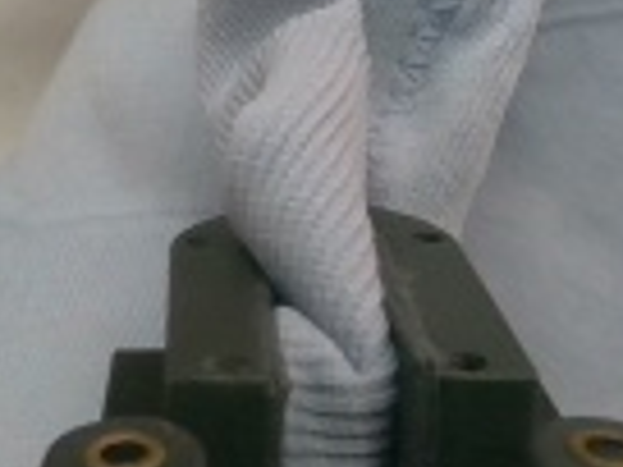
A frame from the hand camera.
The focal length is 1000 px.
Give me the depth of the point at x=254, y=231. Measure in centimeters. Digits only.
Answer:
9.7
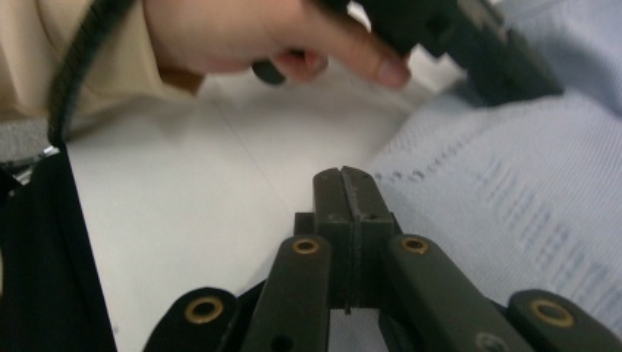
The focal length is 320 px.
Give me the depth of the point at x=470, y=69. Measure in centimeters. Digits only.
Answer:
14.4
